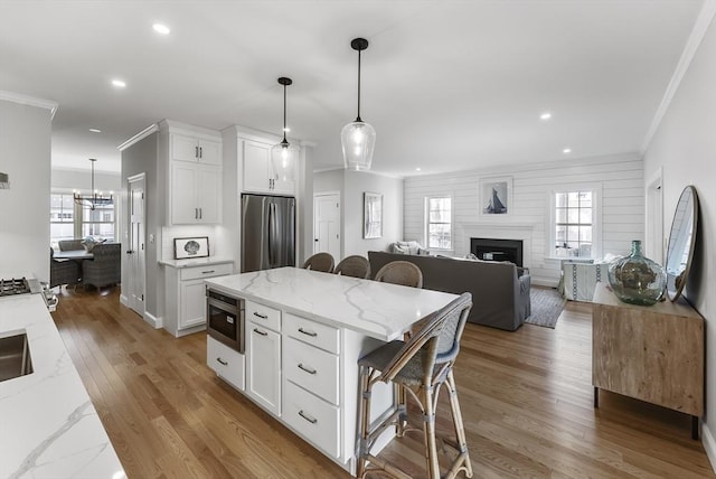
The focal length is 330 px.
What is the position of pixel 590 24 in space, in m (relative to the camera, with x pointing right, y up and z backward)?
(1.51, 1.40, -2.14)

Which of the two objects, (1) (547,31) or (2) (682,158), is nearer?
(1) (547,31)

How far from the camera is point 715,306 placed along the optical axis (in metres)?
1.93

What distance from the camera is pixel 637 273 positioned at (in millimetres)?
2369

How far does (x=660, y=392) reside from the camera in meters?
2.19

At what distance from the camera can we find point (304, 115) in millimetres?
3883

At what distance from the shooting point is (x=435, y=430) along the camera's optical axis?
2.18 metres

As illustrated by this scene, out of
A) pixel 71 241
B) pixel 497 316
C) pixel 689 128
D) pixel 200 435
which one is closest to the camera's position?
pixel 200 435

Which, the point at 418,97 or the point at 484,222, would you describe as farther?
the point at 484,222

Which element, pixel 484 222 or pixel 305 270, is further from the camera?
pixel 484 222

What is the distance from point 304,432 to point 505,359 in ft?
7.40

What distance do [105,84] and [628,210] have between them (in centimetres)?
799

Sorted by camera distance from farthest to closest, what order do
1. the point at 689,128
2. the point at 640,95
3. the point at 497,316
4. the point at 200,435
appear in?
the point at 497,316 → the point at 640,95 → the point at 689,128 → the point at 200,435

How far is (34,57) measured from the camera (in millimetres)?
2527

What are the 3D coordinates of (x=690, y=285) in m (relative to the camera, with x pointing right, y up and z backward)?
(2.46, -0.34, -2.43)

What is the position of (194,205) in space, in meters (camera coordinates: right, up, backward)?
(-2.15, 0.45, -4.31)

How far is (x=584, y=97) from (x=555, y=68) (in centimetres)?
94

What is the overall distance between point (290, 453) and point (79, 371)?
2.40 metres

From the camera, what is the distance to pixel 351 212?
7.64 m

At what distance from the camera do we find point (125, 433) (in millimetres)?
2148

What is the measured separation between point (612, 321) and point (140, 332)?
4.86 meters

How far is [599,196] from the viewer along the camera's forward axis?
6367 mm

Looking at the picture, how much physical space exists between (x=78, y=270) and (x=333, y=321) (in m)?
6.93
